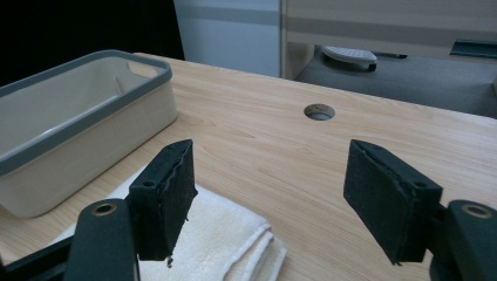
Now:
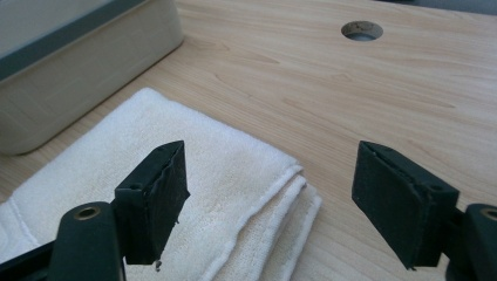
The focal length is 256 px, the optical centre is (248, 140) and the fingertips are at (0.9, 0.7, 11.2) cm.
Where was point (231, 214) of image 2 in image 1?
[218, 262]
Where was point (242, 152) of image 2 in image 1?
[226, 214]
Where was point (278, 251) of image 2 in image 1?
out of view
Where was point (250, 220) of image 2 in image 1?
[232, 267]
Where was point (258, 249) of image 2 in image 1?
out of view
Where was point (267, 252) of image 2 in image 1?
out of view
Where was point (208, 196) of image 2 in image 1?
[200, 249]
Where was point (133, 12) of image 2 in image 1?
[140, 100]
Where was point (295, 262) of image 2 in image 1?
out of view
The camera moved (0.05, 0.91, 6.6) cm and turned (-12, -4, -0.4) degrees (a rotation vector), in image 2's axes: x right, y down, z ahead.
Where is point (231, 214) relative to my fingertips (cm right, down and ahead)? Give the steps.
In image 1: (218, 262)
Lens distortion: small, but the parallax is too slight for a reliable depth
Depth by eye ≈ 14.3 cm
Right of the camera = (x - centre x) * depth / focal length = (231 - 248) * 14.3 / 256 = -0.9 cm
Down from the camera = (y - centre y) * depth / focal length = (214 - 140) * 14.3 / 256 = 4.1 cm
From the fingertips = (right, down, depth) - fingertips = (-0.9, 4.1, 14.3) - (0.9, 0.7, 11.2) = (-1.8, 3.4, 3.1) cm
Between the fingers? no
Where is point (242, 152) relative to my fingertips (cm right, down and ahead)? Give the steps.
In image 1: (226, 214)
Lens distortion: small
Corrected for the turn = (226, 214) rotated by (12, 4, 0.4) degrees = (244, 158)
Disparity in y = 158 - 152 = 6 px, too small to triangulate
Depth by eye ≈ 15.7 cm
Right of the camera = (x - centre x) * depth / focal length = (242 - 248) * 15.7 / 256 = -0.4 cm
Down from the camera = (y - centre y) * depth / focal length = (152 - 140) * 15.7 / 256 = 0.7 cm
From the fingertips = (right, down, depth) - fingertips = (-0.4, 0.7, 15.7) - (0.9, 0.7, 11.2) = (-1.3, 0.0, 4.5) cm
Between the fingers? no
